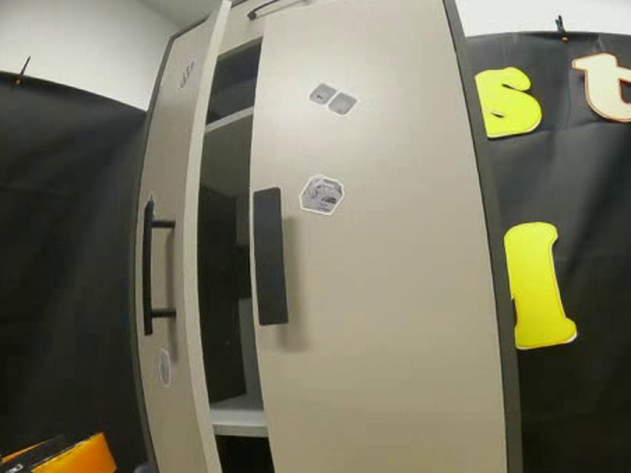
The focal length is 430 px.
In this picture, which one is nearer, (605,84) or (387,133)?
(387,133)

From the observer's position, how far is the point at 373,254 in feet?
1.181

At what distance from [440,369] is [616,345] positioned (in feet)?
2.122

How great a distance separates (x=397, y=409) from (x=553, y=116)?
877 millimetres

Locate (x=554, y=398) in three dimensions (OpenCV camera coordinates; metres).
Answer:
(0.489, 0.359, 0.706)

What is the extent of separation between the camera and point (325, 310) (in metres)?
0.357

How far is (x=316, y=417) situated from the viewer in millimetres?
333

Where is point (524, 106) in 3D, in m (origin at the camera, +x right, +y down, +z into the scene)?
(0.454, -0.391, 0.876)

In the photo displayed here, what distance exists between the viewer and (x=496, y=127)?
34.70 inches

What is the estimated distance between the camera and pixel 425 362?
1.060 ft

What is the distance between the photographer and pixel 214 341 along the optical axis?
78.1 cm

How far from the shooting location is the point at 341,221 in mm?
376

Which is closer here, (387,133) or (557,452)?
(387,133)

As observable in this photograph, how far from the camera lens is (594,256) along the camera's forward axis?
74.8cm

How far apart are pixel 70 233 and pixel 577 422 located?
4.171 ft

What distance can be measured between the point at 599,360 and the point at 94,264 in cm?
118.9

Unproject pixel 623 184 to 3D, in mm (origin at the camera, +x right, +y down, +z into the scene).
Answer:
(658, -189, 760)

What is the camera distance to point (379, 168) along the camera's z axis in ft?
1.252

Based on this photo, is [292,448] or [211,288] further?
[211,288]

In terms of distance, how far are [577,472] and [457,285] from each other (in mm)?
744

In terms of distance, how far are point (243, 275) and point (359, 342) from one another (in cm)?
57.7
